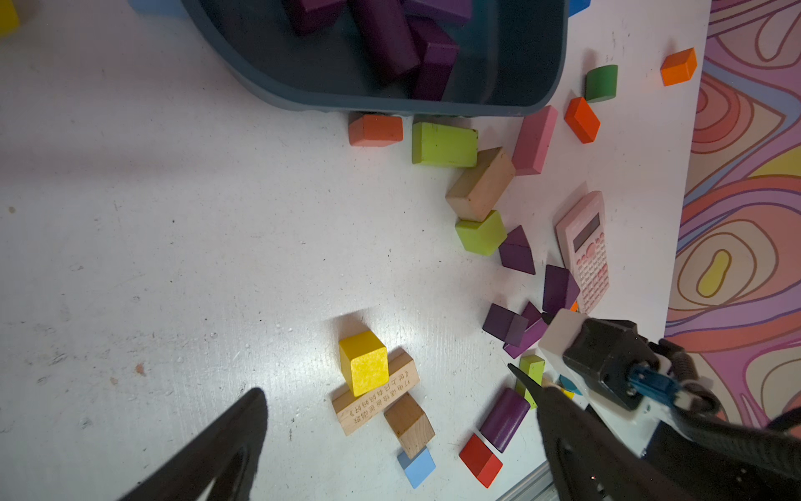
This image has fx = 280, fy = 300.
Which side of the yellow cube seen at (363, 352) are the gripper jaws on in the image, right or left?
Answer: Right.
what sideways direction should the pink calculator move in to be centred in the image horizontally?
Answer: Left.
To move the pink calculator seen at (580, 228) onto the spot where the green cube seen at (482, 237) is, which way and how far in camera left/right, up/down and forward/back? In cm, please.
Answer: Left by 14.6 centimeters, down by 1.3 centimeters, back by 9.5 centimeters.
Depth relative to the camera, the pink calculator vs the yellow cube seen at (363, 352): closer or farther?
Answer: Farther.
Relative to the green block seen at (443, 145), is the gripper positioned on the left or the right in this image?
Answer: Left.
